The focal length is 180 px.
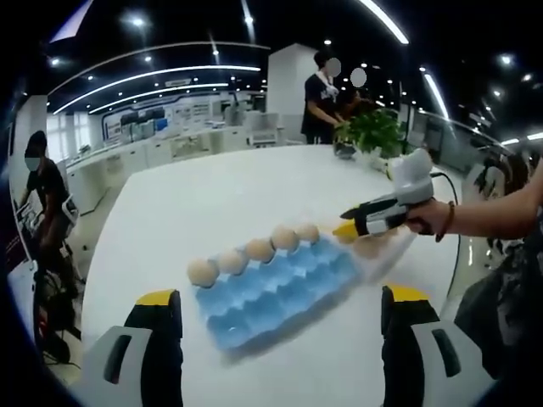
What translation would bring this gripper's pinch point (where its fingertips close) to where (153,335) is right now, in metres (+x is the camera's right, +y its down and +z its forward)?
(-0.059, 0.013, -0.069)

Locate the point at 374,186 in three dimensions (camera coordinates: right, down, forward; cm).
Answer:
(39.1, -8.2, 65.8)

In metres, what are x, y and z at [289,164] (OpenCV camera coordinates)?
(0.053, -0.195, 0.835)

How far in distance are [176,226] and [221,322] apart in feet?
0.947

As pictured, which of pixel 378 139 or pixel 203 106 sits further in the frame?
pixel 203 106

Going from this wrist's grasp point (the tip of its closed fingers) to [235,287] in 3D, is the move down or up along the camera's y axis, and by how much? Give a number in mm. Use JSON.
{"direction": "down", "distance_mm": 61}

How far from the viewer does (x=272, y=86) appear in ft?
11.246

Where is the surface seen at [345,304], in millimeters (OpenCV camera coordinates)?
(101, 148, 229)

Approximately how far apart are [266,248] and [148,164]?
2.565 meters

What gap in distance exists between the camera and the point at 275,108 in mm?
3639

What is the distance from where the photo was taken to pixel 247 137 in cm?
271.0

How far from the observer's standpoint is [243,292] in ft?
0.713

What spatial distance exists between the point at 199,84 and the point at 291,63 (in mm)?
3576

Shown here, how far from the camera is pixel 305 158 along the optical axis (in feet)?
3.173

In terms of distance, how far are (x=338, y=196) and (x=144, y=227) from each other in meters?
0.574

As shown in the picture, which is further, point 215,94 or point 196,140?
point 215,94

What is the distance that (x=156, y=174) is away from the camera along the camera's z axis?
731mm

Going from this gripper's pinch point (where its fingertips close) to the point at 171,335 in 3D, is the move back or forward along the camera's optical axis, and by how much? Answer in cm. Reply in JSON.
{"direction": "back", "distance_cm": 6.3}

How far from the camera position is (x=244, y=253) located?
265mm

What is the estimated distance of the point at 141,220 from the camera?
1.294 ft

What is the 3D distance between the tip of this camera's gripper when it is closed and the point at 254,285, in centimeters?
12.4

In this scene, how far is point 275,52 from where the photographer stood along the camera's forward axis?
291.6 cm

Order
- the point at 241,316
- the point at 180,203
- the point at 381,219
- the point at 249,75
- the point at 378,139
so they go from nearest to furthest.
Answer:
the point at 241,316 < the point at 381,219 < the point at 180,203 < the point at 378,139 < the point at 249,75

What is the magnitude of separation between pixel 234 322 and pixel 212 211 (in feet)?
1.063

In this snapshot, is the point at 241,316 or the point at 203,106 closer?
the point at 241,316

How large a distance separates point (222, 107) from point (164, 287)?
6.233 metres

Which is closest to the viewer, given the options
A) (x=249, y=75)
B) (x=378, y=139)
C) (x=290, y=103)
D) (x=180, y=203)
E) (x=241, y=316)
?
(x=241, y=316)
